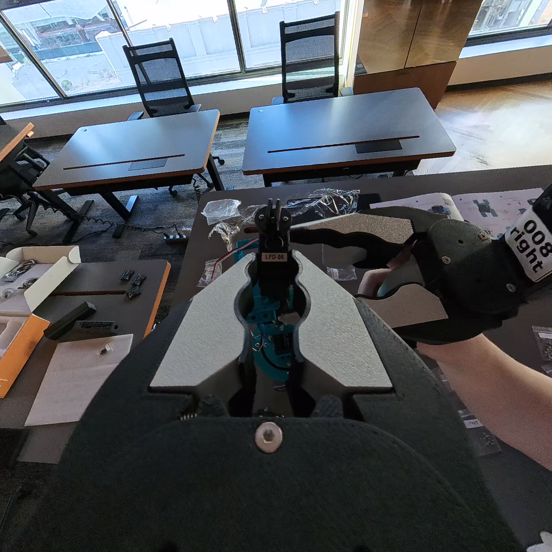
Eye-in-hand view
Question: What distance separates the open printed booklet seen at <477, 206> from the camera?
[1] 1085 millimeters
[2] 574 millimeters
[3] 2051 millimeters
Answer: [2]

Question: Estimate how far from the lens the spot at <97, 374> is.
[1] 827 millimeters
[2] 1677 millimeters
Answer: [1]

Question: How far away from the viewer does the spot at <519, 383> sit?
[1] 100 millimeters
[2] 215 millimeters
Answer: [2]

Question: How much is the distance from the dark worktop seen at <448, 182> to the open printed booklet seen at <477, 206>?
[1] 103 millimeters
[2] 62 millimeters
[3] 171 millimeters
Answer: [1]

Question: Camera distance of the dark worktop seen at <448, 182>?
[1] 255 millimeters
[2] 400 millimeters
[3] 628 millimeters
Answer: [3]

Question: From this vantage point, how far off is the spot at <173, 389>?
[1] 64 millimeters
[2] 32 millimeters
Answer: [1]

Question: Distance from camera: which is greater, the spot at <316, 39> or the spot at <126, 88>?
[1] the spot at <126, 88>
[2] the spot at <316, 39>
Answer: [1]

